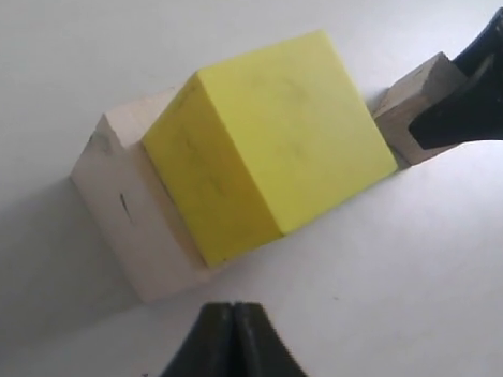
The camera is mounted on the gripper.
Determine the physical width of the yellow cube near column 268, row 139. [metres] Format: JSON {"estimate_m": 0.06}
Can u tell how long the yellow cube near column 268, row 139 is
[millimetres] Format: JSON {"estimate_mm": 82}
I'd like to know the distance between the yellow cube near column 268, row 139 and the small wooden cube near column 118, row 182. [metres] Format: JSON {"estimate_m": 0.09}
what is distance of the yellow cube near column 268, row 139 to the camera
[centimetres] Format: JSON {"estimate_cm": 17}
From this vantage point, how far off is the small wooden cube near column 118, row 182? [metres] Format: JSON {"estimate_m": 0.23}
